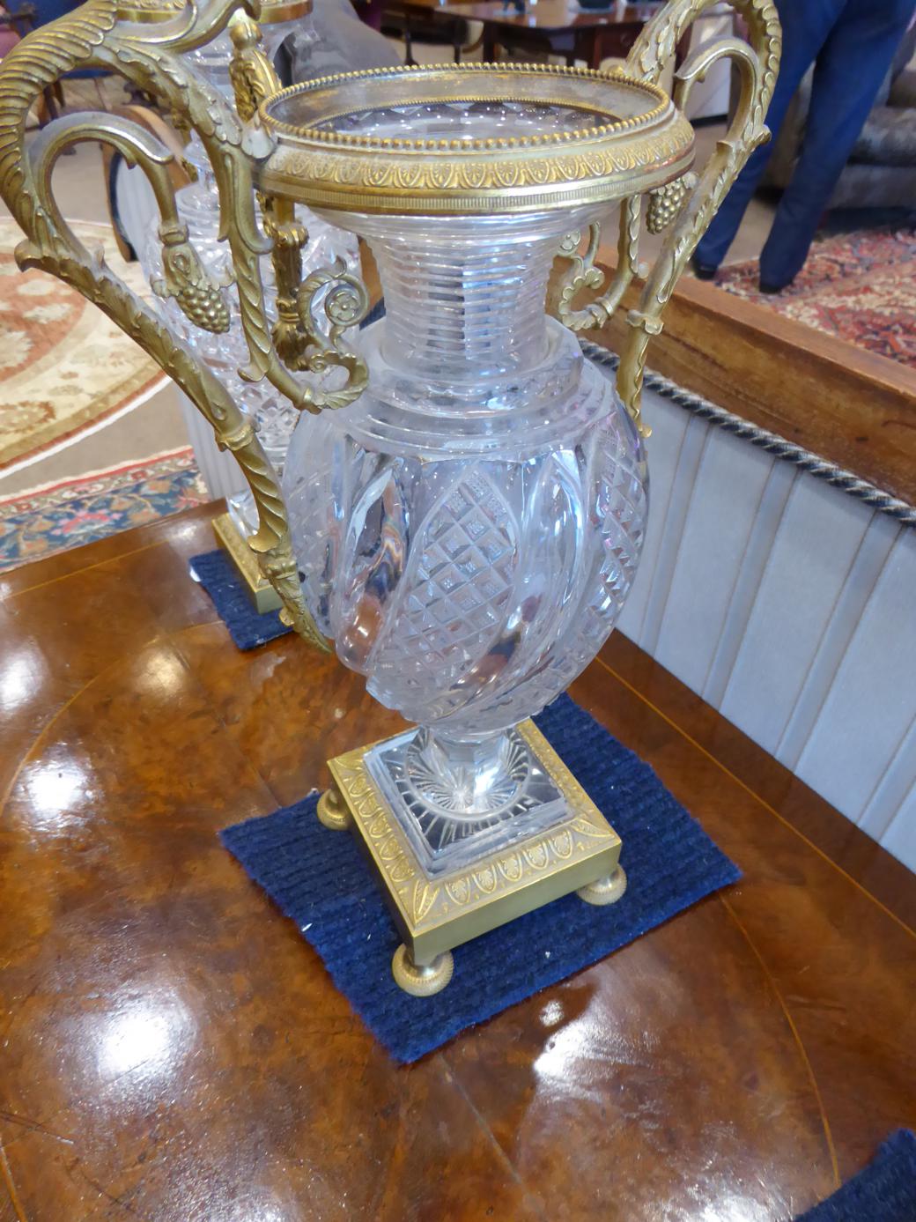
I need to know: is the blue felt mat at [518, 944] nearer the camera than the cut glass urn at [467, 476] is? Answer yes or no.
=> no
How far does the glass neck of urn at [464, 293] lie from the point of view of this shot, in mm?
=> 435 mm
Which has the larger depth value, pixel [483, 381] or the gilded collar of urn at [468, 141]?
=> pixel [483, 381]
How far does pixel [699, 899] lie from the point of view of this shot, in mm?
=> 612 mm
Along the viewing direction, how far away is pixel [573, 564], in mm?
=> 475 mm
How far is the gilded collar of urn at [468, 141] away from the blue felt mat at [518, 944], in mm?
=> 404 mm
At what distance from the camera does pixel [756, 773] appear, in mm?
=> 688 mm
